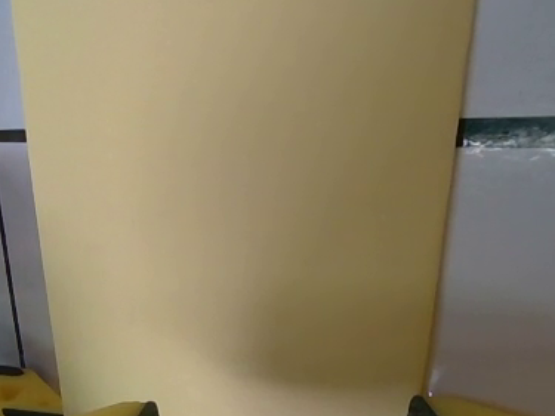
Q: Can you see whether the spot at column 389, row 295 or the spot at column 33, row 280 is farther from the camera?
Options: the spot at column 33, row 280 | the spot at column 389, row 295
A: the spot at column 33, row 280
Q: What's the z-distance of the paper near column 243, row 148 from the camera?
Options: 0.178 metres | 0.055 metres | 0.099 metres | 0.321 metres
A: 0.099 metres
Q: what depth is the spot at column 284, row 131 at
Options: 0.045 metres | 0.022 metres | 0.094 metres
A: 0.094 metres
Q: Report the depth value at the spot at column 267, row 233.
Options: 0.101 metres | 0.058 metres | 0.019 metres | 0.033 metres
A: 0.101 metres
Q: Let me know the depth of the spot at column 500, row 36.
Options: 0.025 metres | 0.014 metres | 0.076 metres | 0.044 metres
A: 0.076 metres
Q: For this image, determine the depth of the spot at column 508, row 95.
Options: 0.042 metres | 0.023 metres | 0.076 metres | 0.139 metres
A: 0.076 metres
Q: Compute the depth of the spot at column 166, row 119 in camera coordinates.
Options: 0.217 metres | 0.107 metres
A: 0.107 metres
